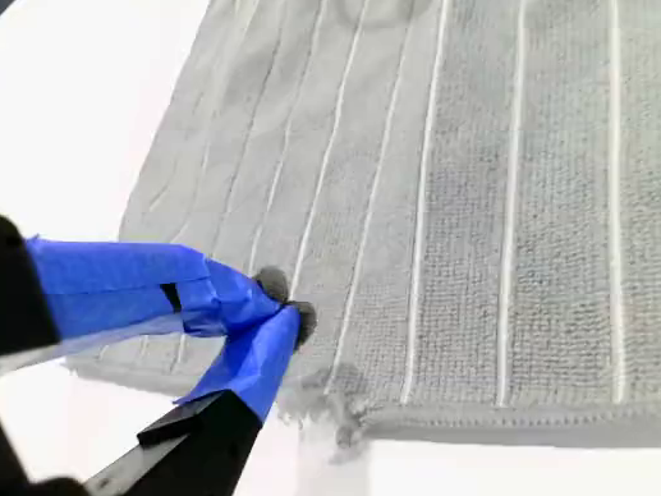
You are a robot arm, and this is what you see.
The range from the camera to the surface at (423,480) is 5.5 inches.
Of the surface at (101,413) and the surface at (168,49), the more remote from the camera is the surface at (168,49).
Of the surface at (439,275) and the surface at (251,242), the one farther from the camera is the surface at (251,242).
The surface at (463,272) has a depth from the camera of 6.0 inches.
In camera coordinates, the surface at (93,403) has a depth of 9.8 inches.
